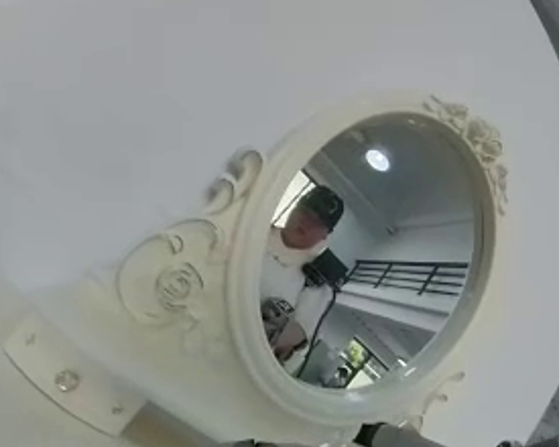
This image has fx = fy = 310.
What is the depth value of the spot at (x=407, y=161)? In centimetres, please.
About 60.0 centimetres from the camera.

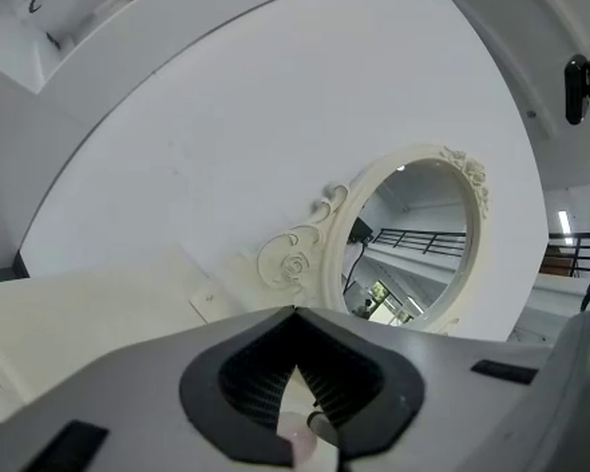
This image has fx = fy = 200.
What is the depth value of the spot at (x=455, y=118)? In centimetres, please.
About 54.9 centimetres from the camera.

